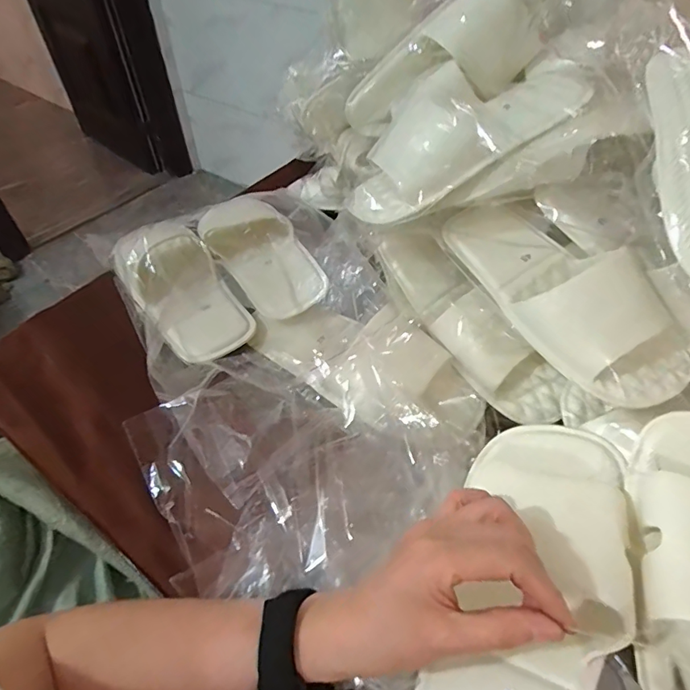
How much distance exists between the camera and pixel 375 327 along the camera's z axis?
44.4 centimetres

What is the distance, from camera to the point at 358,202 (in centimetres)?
42.3

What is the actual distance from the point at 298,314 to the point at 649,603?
37.0 cm

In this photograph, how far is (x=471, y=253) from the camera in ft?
1.367

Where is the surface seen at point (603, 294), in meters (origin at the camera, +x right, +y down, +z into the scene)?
(0.198, -0.039, 0.348)

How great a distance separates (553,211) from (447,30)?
22.5 cm

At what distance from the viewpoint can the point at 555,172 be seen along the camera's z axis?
38.5cm

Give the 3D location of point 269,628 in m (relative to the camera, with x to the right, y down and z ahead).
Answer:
(-0.046, 0.172, 0.282)

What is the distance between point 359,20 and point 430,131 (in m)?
0.225

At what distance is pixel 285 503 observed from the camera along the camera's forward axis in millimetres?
350

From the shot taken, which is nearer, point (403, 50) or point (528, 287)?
point (528, 287)

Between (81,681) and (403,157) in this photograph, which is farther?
(403,157)

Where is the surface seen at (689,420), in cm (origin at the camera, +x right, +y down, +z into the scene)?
(24.6, 5.3, 32.9)

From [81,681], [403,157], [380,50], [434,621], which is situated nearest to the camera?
[434,621]

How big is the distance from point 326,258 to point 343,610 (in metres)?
0.371

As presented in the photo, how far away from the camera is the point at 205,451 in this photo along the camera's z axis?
1.211 feet

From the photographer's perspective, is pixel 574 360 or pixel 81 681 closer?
pixel 81 681

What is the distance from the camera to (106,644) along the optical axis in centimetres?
29.3

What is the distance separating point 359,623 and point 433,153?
1.154 feet

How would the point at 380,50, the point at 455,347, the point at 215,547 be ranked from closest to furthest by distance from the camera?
the point at 215,547
the point at 455,347
the point at 380,50

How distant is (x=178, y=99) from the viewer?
81.14 inches

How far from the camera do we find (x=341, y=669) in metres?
0.262

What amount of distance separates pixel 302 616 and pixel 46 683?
15.8 cm
